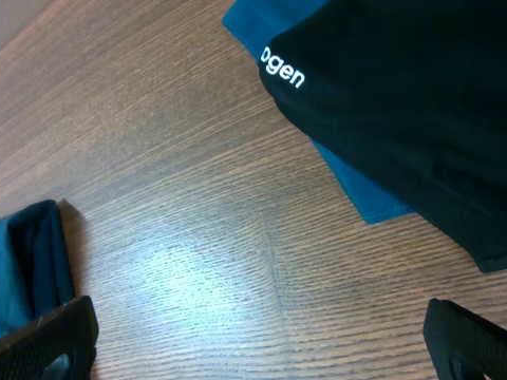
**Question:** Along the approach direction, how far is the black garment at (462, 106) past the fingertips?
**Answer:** 2.7 in more.

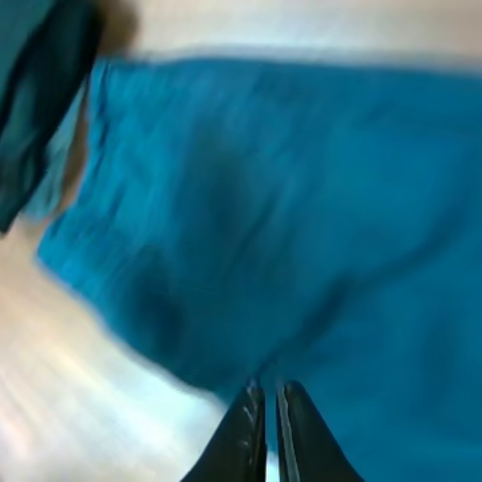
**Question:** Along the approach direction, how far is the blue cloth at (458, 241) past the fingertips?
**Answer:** 5.3 in more.

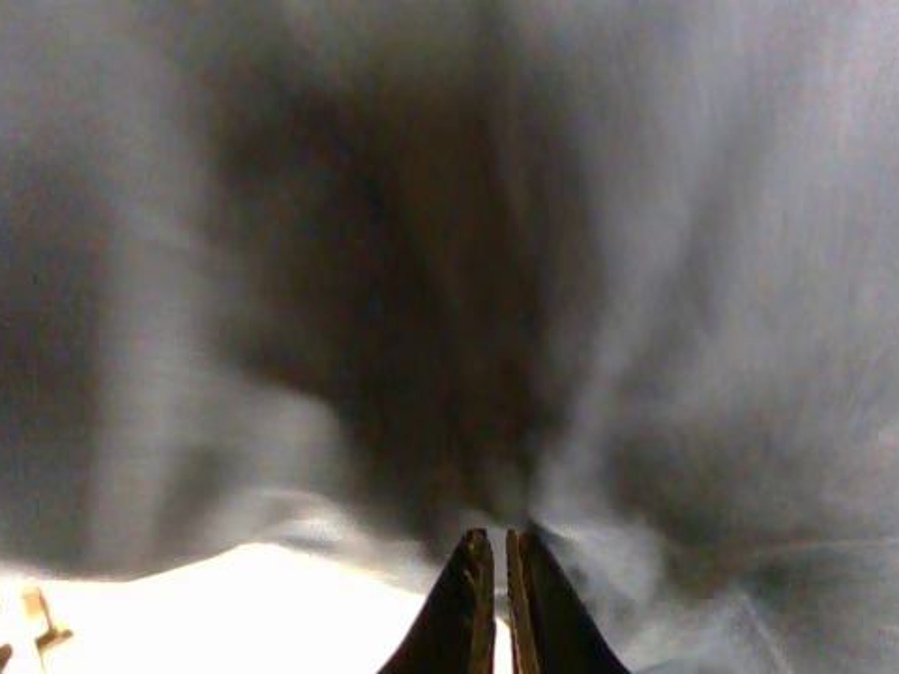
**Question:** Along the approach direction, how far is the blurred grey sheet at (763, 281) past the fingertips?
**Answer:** 0.3 in more.

